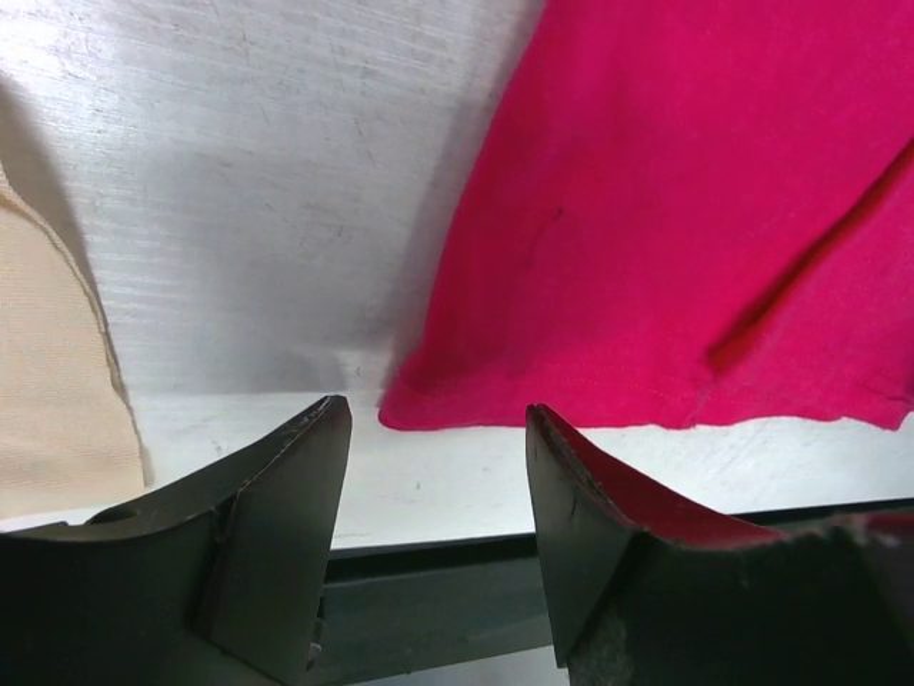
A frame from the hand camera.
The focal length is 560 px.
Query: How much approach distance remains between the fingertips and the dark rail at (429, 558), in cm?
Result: 0.5 cm.
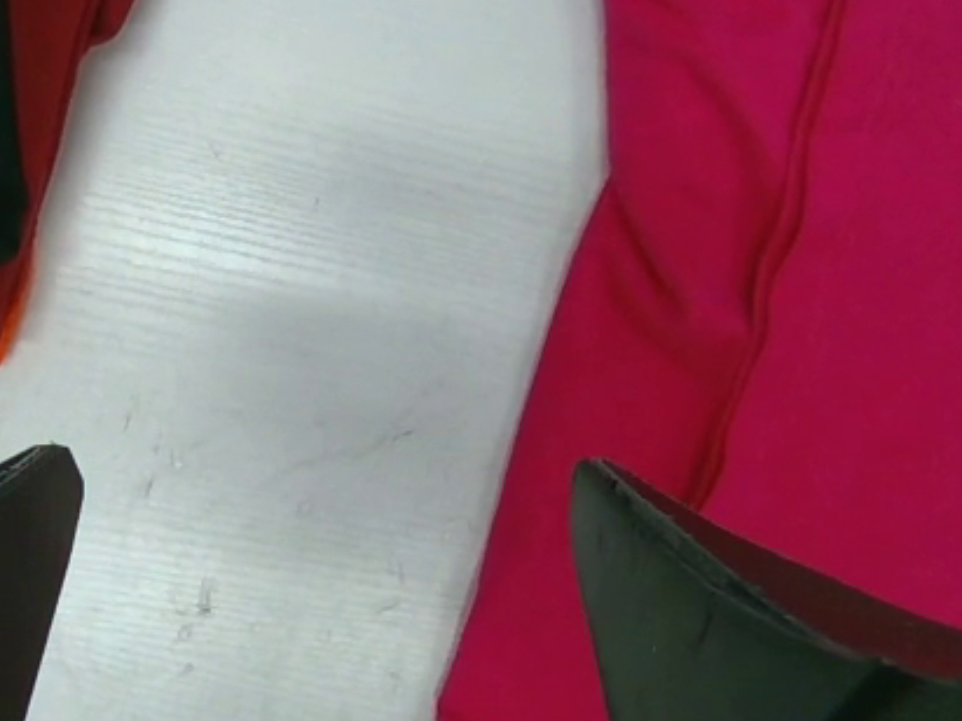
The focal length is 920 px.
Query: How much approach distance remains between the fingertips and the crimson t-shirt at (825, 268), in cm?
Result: 11.0 cm.
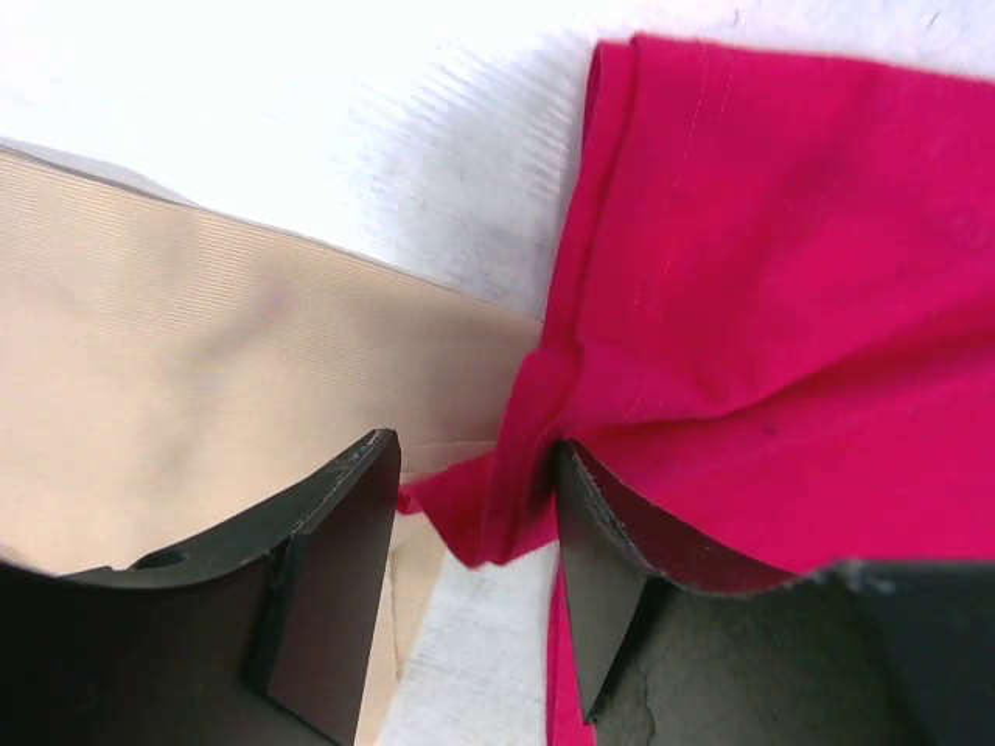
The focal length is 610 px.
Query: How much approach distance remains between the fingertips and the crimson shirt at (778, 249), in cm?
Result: 4.6 cm.
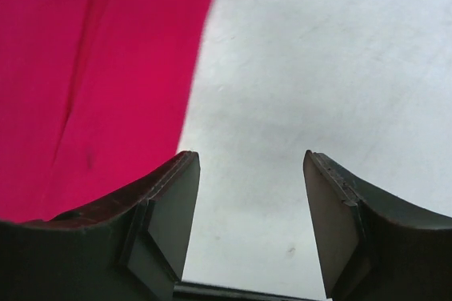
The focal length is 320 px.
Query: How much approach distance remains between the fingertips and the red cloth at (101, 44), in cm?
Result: 15.9 cm.
